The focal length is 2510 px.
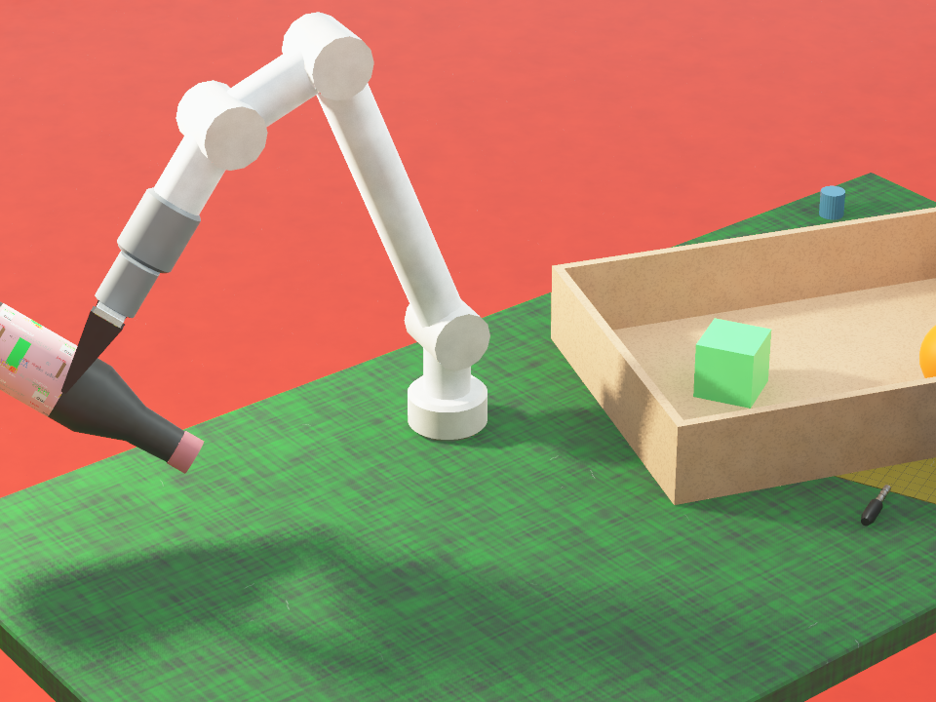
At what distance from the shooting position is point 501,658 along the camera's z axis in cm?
188.3

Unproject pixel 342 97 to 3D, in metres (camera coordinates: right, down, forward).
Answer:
(-0.098, -0.197, 1.955)

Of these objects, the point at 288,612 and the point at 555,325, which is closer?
the point at 288,612

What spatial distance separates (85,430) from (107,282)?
123 mm

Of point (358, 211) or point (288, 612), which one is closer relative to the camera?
point (288, 612)

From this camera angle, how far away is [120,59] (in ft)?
14.866

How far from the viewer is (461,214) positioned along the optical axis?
156.43 inches

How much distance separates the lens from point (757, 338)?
2.199 metres

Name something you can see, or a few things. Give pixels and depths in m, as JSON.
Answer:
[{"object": "plug", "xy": [875, 507], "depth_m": 2.045}, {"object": "cube", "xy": [732, 363], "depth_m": 2.184}]

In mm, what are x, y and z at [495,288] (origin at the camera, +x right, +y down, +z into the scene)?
(42, -94, 3756)

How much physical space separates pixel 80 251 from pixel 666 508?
6.480 feet

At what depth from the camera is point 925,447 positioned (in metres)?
2.123

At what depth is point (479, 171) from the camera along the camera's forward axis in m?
4.116

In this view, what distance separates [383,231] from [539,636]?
0.368 metres

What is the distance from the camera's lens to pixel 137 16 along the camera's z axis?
4718mm

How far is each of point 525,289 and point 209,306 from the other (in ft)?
1.543

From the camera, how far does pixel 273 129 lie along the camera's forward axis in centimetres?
426.4

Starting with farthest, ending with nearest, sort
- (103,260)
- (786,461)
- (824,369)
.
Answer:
(103,260) → (824,369) → (786,461)
